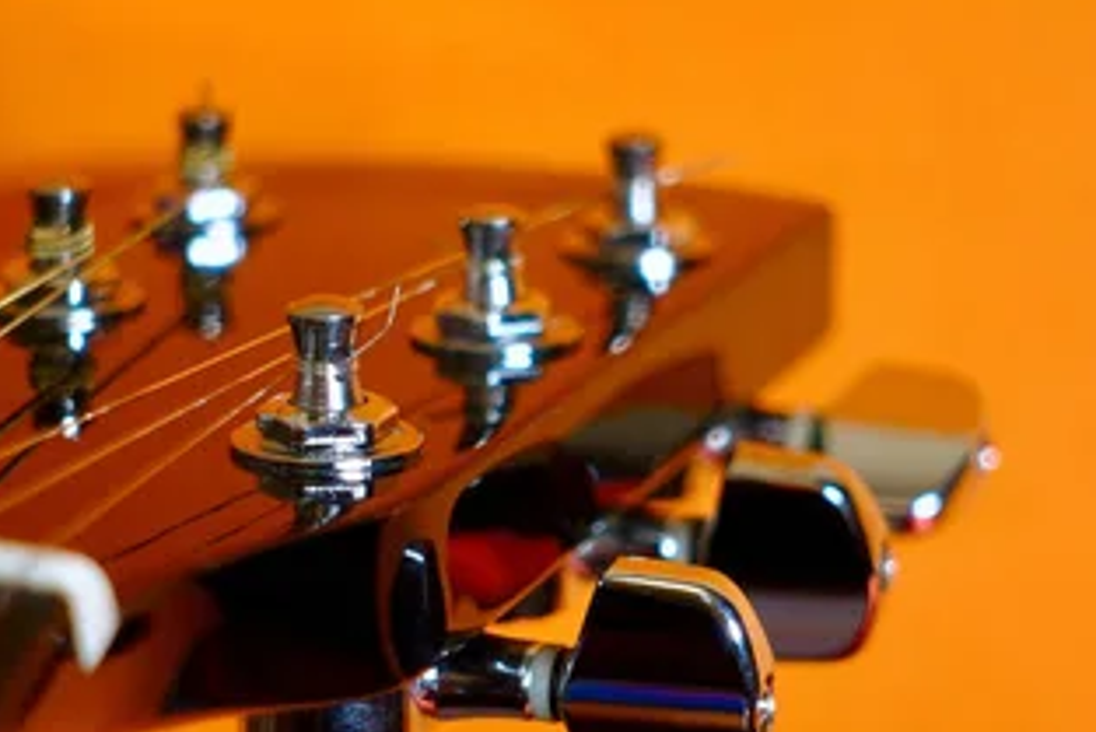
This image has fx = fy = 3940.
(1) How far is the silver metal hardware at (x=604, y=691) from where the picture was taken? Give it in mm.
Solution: Looks like 299 mm.
